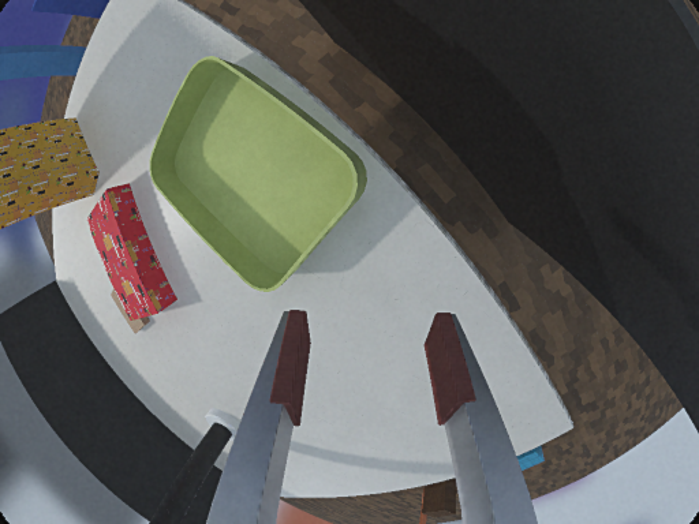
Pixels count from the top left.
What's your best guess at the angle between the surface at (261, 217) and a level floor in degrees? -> 0 degrees
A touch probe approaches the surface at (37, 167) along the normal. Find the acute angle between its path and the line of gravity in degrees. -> 90 degrees
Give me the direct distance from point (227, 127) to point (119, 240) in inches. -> 8.8 inches
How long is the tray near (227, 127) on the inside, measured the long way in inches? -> 7.6 inches
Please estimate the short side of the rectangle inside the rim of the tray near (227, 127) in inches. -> 5.5 inches
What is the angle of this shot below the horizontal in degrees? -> 64 degrees
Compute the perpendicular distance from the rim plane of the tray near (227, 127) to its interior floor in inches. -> 1.4 inches
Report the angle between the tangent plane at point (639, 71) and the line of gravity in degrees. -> 0 degrees
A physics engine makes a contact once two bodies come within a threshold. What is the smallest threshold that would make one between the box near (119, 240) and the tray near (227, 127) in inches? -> 4.3 inches
